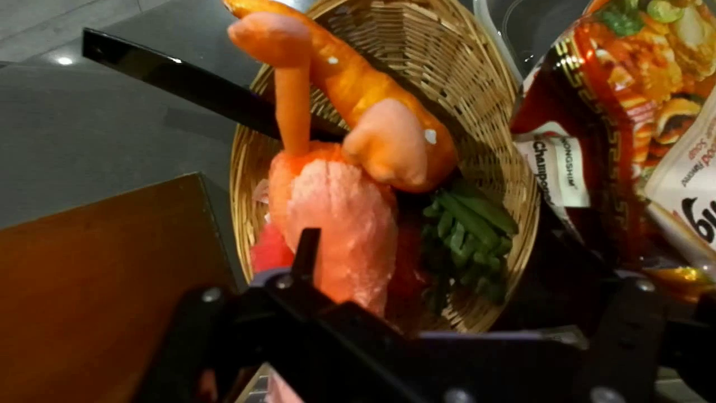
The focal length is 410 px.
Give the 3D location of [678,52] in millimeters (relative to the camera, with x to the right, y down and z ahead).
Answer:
(136, -63, 175)

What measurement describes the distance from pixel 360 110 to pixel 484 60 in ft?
0.209

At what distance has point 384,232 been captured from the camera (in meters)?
0.205

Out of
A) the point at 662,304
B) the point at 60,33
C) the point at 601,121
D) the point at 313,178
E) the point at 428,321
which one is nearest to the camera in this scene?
the point at 662,304

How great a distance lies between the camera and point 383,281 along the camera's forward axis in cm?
20.8

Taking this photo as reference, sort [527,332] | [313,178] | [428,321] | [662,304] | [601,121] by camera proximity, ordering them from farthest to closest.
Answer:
[527,332]
[428,321]
[313,178]
[601,121]
[662,304]

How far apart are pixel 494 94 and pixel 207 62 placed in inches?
8.04

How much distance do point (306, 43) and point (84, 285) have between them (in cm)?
16.0

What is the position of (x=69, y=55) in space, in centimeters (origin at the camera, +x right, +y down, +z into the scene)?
(-22.5, -11.4, 31.9)

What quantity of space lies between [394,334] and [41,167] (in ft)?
1.265

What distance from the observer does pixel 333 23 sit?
218 millimetres

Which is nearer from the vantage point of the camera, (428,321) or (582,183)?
(582,183)

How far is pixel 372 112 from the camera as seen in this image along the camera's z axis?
15.3 cm

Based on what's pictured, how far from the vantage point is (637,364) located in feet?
0.256

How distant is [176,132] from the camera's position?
31.2 centimetres

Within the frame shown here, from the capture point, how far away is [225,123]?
0.302m

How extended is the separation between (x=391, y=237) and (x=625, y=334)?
12.9 centimetres

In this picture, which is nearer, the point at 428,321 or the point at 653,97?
the point at 653,97

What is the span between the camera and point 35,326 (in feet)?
0.586

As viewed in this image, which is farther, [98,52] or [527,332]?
[527,332]

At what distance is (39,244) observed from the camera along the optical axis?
0.621ft

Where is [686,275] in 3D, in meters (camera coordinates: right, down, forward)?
(0.117, 0.026, 0.147)

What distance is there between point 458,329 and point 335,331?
0.168 metres
